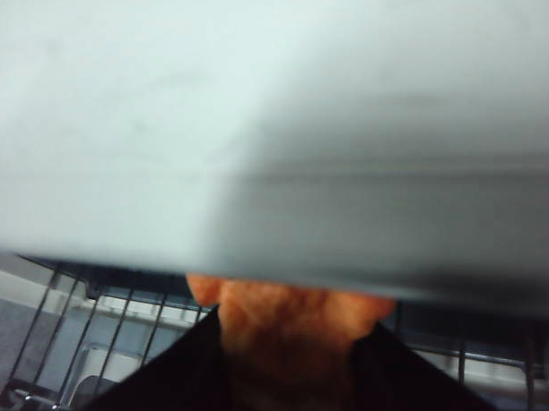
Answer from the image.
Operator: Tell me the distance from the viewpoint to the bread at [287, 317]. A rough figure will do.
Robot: around 8 centimetres
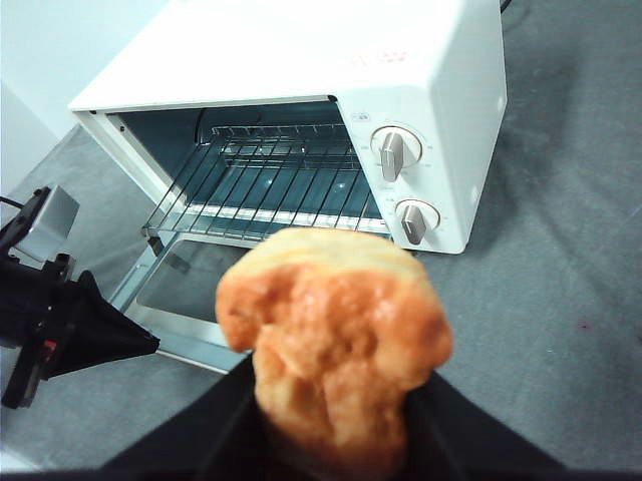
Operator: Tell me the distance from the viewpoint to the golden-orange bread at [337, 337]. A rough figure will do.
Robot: around 8 centimetres
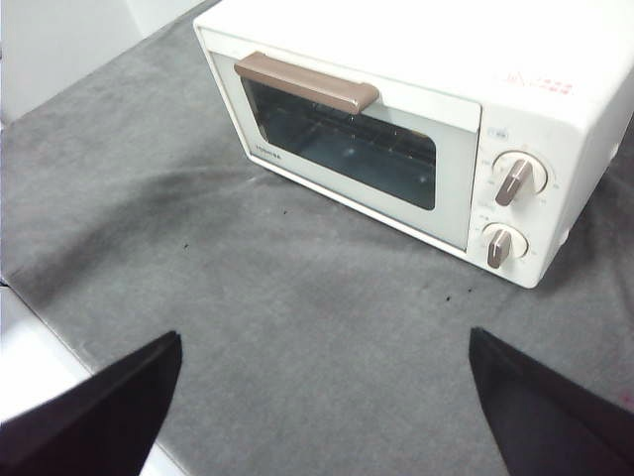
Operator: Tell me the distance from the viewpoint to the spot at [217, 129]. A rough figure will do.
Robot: around 66 centimetres
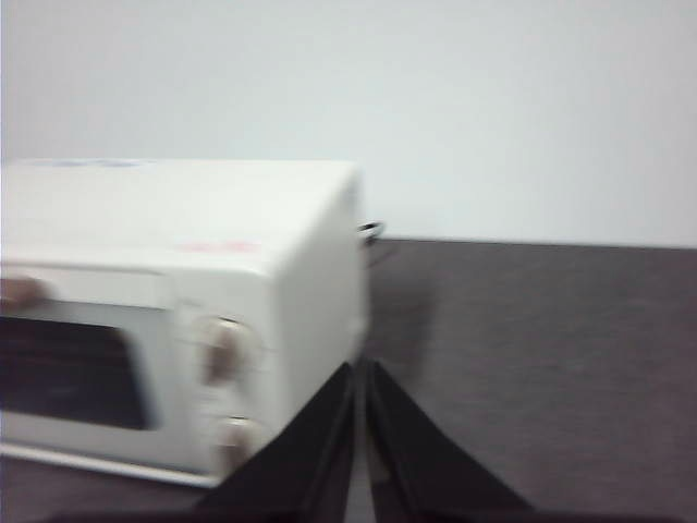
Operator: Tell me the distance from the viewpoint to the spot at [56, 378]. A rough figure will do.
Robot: around 35 centimetres
